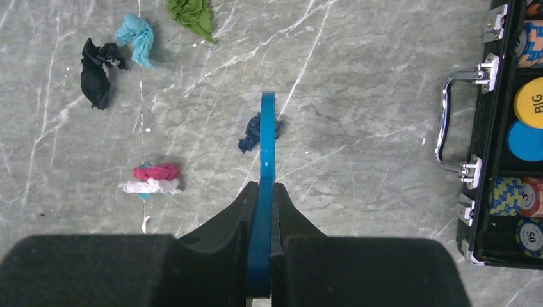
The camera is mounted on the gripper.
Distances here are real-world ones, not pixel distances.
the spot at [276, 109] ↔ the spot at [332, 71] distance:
73 mm.
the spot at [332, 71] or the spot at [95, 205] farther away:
The spot at [95, 205].
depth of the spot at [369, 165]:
321 mm.
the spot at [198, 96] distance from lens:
332 mm.
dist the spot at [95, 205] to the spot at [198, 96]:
226 mm.
